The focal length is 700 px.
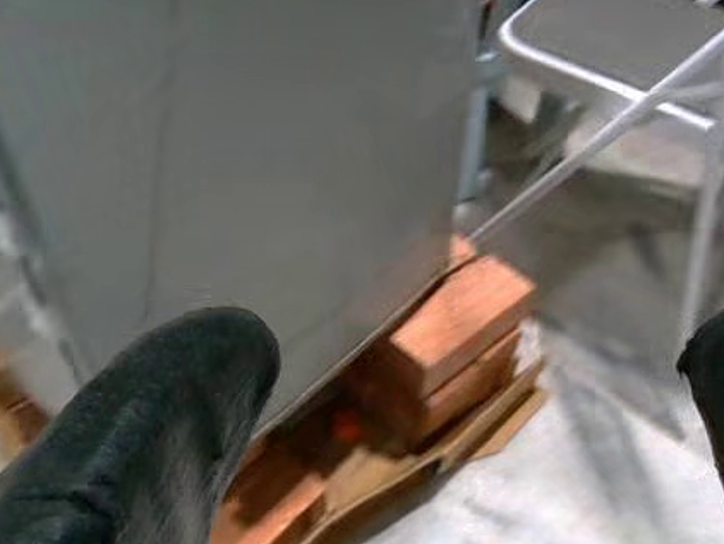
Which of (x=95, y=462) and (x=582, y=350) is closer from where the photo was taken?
(x=95, y=462)

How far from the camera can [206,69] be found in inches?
17.30

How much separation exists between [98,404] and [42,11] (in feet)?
1.108

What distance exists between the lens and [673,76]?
780 mm

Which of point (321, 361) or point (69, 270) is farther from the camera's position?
point (321, 361)

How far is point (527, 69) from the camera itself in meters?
0.896

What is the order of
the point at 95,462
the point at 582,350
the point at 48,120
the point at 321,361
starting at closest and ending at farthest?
the point at 95,462 → the point at 48,120 → the point at 321,361 → the point at 582,350

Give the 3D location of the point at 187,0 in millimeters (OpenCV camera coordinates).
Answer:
(-98, -153, 409)

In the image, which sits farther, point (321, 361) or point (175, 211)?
point (321, 361)

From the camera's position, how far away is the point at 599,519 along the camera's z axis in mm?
849

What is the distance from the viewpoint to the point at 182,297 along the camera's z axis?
1.695 ft

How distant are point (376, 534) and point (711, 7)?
89.2 cm

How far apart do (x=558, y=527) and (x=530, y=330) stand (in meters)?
0.324

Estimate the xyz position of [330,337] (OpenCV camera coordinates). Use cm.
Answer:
(-3.3, 6.9, 72.8)

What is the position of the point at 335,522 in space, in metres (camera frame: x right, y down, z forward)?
(-0.030, 0.282, 0.772)

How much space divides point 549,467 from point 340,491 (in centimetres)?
28.2

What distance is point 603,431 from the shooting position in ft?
3.073

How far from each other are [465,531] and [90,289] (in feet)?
1.900

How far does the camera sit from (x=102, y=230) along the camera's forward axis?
17.40 inches

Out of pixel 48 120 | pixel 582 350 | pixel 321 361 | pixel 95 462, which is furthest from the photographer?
pixel 582 350

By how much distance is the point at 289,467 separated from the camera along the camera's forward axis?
2.727 feet

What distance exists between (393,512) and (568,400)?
0.306 m

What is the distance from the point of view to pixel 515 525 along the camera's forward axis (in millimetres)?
846
